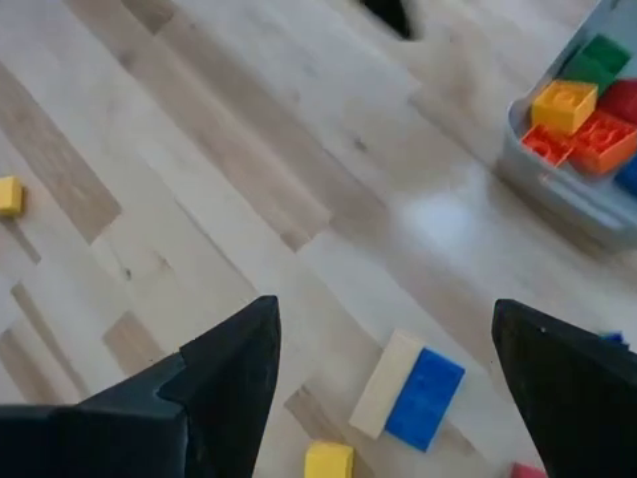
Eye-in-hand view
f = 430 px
Prompt: Would tapping the blue block @ [437, 373] from the right move it closer to the middle of the image?
A) no B) yes
Response: B

Prompt: Which way in the image should the blue block @ [437, 373] be dragged so it ends up nearer the yellow block @ [566, 101], left or right?
A) left B) right
Response: B

Prompt: Does the yellow block @ [566, 101] lie within pixel columns width / 2 to width?
A) no B) yes
Response: B

